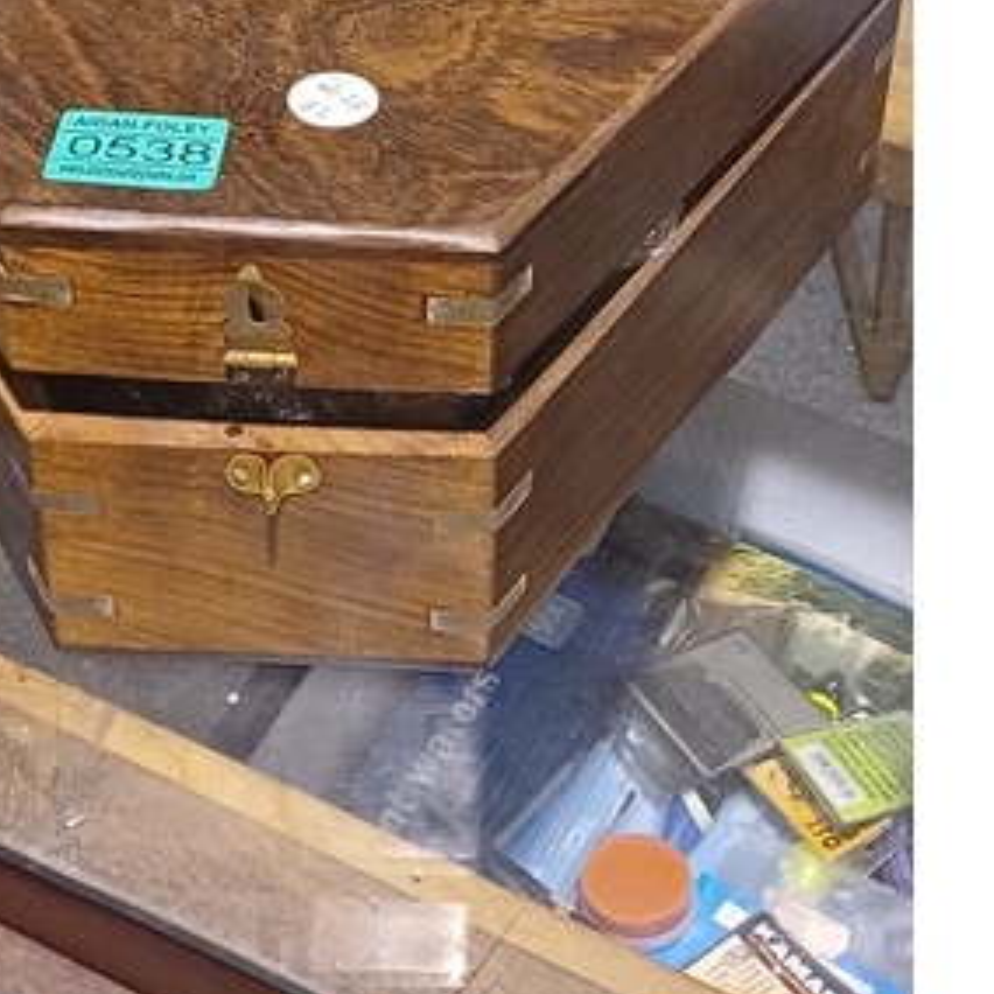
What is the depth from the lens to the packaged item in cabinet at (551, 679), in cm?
74.7
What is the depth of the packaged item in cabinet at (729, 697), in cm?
77.4
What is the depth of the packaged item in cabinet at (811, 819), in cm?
71.8
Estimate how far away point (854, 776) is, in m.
0.737
